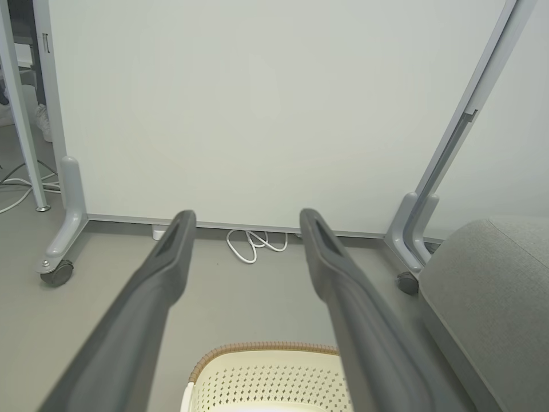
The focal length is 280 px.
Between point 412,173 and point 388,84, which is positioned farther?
point 412,173

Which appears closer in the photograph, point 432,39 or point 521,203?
point 432,39

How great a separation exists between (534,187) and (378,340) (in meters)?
1.205

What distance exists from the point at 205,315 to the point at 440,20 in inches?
33.70

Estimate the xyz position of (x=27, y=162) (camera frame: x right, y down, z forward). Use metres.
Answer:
(-0.720, -0.127, 0.750)

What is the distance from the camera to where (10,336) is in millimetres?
503

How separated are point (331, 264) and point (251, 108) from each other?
634 mm

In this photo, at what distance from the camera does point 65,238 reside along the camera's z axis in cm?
64.3

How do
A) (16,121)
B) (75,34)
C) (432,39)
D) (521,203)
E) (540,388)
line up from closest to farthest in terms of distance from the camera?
(540,388), (75,34), (432,39), (16,121), (521,203)

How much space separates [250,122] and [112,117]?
0.320m

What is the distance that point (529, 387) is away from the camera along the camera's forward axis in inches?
17.10

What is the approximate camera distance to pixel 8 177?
0.905 m

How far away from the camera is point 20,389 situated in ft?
1.437

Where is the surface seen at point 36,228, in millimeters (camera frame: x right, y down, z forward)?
(-688, 65, 754)

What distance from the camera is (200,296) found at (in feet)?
2.242

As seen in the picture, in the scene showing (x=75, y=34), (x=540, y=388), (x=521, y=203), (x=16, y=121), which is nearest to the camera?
(x=540, y=388)

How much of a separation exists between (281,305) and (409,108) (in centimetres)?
59.7

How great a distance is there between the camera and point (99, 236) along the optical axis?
777mm

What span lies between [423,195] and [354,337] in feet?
3.111

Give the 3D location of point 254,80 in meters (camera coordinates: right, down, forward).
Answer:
(-0.046, -0.285, 0.621)

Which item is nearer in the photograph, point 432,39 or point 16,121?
point 432,39

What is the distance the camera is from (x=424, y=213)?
3.017 feet

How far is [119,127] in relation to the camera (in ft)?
2.052
